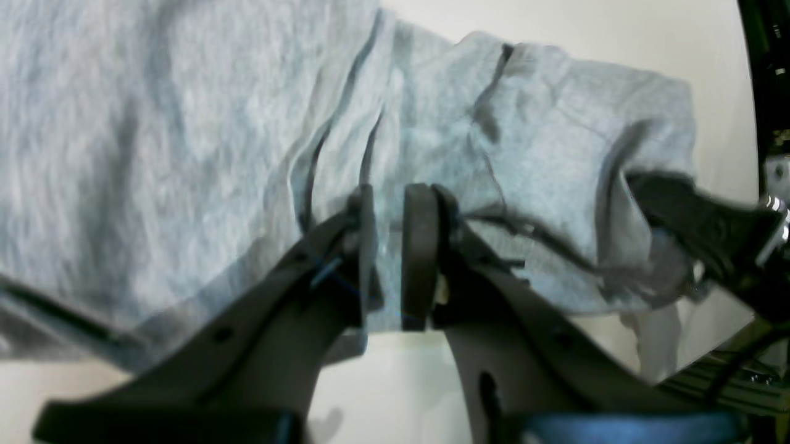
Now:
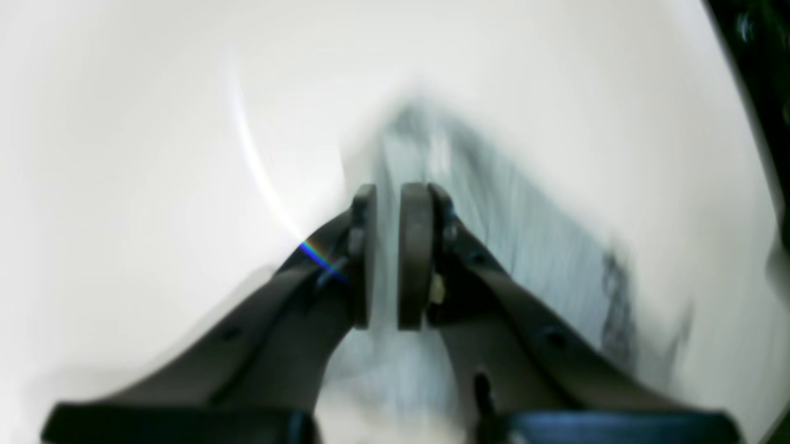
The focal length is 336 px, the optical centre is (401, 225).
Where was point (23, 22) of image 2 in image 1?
out of view
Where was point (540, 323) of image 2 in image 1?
on the gripper
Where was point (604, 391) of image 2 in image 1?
on the gripper
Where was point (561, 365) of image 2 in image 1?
on the gripper
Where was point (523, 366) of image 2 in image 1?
on the gripper
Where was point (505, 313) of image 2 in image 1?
on the gripper
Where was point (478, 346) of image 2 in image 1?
on the gripper
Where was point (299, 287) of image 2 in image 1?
on the gripper
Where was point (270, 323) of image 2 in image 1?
on the gripper
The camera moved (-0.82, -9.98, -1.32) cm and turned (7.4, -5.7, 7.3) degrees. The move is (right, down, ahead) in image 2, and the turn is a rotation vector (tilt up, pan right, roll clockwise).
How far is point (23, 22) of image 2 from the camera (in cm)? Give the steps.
In image 1: out of view, so can't triangulate
Depth ≈ 14.5 cm
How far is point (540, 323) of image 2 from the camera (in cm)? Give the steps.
In image 1: it moves with the camera, so can't triangulate
Depth ≈ 6.6 cm
